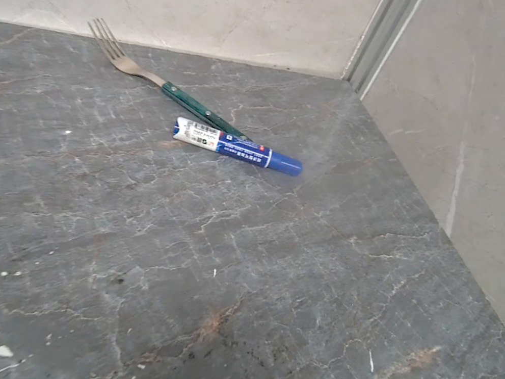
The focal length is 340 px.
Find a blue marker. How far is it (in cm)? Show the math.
Position in the image: (193, 132)
Opposite edges: (174, 126), (302, 169)
Size in the image = √((302 - 174)² + (169 - 126)²) = 135 px
True size ≈ 12.9 cm
Distance = focal length · true size / size in the image = 340 · 12.9 / 135 = 32.5 cm
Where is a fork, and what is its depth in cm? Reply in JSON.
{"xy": [108, 43], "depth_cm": 39.6}
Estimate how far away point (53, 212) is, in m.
0.25
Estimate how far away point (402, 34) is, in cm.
48.5
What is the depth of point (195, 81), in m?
0.41
